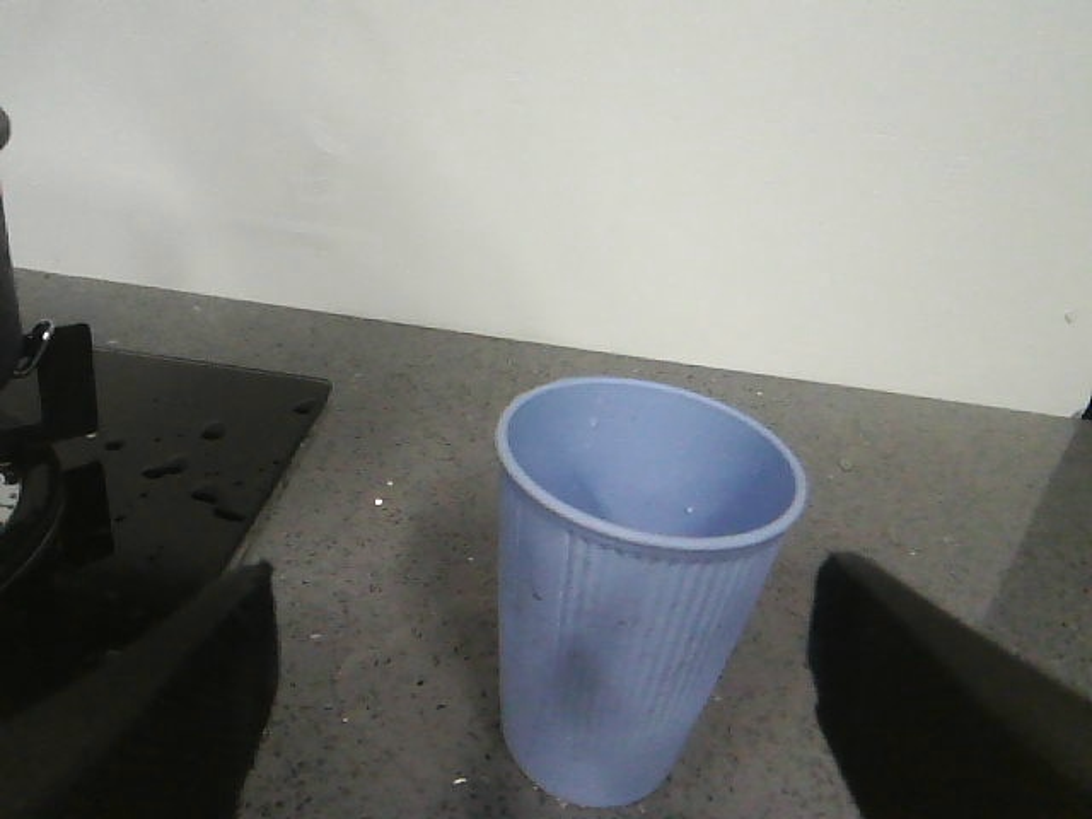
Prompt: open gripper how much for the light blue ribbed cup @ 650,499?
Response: I'd say 6.8 cm.

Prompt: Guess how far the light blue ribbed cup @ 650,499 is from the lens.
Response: About 26.6 cm from the camera.

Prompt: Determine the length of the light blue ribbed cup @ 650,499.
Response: It's 11.9 cm long.

